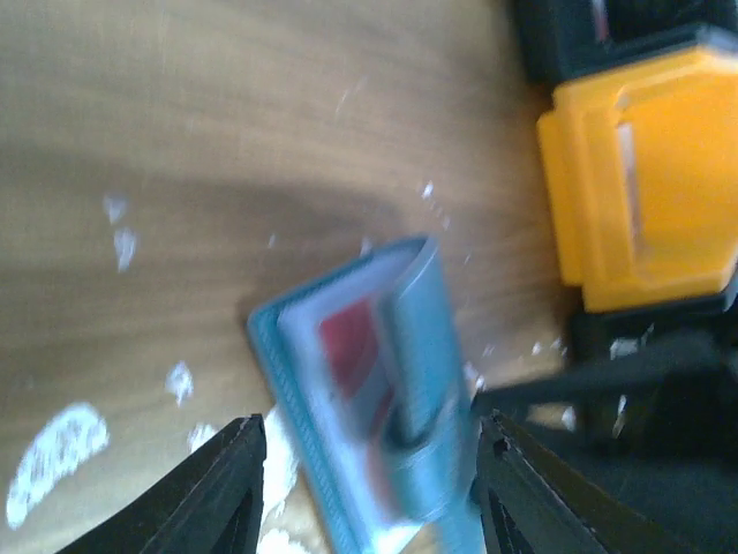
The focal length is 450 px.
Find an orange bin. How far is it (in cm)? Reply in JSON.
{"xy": [639, 137], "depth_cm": 35.0}
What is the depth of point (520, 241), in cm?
25.0
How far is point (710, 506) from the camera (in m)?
0.107
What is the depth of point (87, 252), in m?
0.112
